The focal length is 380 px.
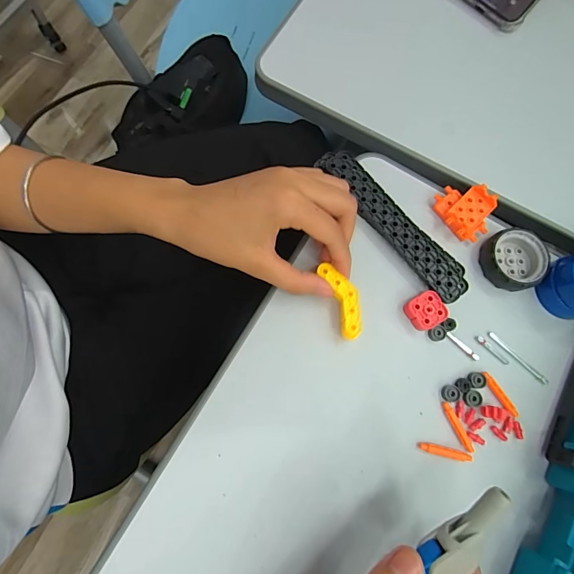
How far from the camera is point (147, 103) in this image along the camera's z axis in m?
0.61

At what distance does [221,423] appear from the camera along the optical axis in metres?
0.27

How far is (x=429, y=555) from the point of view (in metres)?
0.20

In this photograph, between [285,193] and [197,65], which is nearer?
[285,193]

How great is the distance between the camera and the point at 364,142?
350mm

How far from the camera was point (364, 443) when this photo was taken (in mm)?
275

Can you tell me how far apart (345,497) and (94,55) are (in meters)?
1.29

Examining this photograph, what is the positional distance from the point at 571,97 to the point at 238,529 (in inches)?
21.47

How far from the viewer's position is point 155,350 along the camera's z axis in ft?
1.43

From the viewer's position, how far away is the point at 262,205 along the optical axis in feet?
0.80

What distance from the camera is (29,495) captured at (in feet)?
0.97

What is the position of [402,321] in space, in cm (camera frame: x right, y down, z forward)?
(9.1, 2.7, 30.0)

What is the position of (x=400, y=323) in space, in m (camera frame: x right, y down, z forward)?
(0.089, 0.029, 0.299)

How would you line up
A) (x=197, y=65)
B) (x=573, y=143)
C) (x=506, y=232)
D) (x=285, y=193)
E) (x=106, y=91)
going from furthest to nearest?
(x=106, y=91), (x=197, y=65), (x=573, y=143), (x=506, y=232), (x=285, y=193)

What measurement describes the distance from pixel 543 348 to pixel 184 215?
29.2 cm

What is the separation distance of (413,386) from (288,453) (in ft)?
0.35

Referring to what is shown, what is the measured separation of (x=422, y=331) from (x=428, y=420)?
6.6 centimetres

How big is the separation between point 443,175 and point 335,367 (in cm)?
18.9

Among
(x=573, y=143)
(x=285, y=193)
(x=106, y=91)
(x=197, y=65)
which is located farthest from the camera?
(x=106, y=91)

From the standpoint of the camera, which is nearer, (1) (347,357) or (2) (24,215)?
(1) (347,357)

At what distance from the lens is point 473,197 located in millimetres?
318

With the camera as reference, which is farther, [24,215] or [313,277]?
[24,215]

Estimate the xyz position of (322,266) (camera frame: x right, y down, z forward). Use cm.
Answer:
(2.7, -1.6, 28.9)
